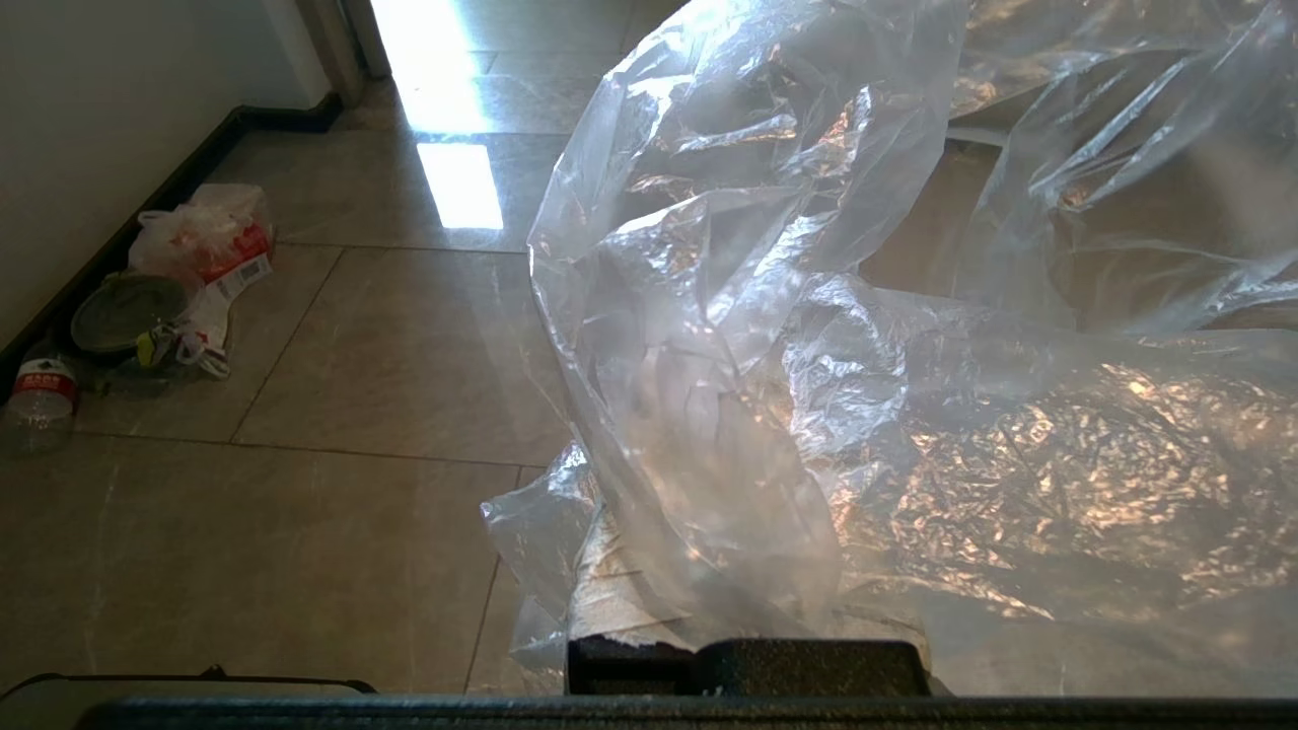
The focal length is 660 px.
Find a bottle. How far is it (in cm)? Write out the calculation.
Location: (43, 398)
Edge pixels: (32, 452), (52, 342)
Size in pixels = sqrt((52 - 32)**2 + (452 - 342)**2) = 112 px
True size ~ 16.0 cm
Distance from the camera = focal length * true size / size in pixels = 660 * 16.0 / 112 = 94.3 cm
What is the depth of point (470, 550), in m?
0.762
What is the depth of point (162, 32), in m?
1.161
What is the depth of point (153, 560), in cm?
77.1
